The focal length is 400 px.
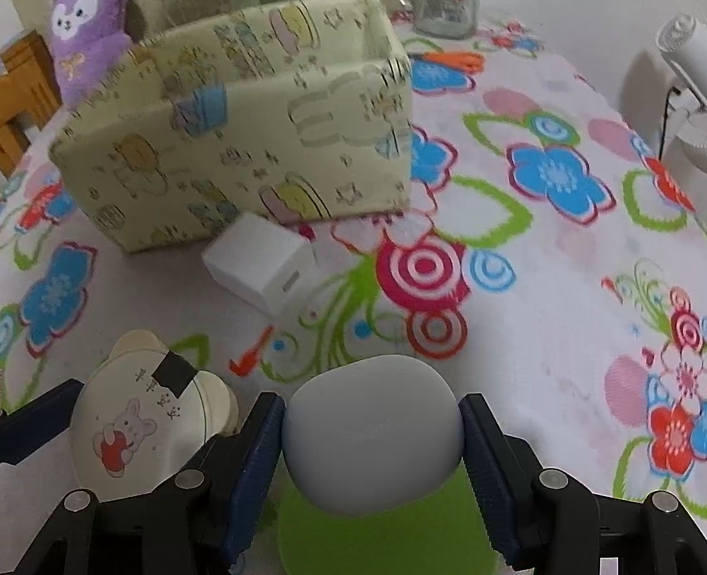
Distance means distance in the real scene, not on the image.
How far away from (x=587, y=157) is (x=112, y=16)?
567mm

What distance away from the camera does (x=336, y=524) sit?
0.139m

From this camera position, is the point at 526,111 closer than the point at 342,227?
No

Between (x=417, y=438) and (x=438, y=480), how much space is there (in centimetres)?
1.4

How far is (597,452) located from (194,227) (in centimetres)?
24.9

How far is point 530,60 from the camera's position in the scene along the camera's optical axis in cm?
35.5

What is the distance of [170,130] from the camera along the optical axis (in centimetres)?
16.1

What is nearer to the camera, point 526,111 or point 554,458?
point 554,458

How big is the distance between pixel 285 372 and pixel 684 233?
0.283 m

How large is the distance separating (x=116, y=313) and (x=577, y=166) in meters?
0.332

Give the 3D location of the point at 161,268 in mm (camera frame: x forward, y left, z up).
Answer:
(229, 122, 13)

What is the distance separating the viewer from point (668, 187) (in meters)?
0.235

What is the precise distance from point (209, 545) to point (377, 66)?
0.579 ft

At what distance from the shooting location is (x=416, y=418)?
105mm

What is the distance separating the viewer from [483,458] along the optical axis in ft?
0.280

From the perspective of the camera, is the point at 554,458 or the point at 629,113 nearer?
the point at 554,458

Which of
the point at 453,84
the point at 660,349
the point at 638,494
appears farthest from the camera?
the point at 453,84

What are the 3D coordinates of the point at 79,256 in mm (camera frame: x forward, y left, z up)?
(247, 209, 25)

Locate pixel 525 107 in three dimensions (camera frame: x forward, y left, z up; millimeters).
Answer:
(296, -148, 159)

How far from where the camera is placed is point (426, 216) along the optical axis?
23.0 cm

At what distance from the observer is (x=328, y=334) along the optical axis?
193 mm

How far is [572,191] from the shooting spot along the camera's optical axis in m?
0.235

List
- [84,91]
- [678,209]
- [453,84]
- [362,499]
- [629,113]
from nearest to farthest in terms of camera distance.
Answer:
[362,499] → [678,209] → [453,84] → [84,91] → [629,113]
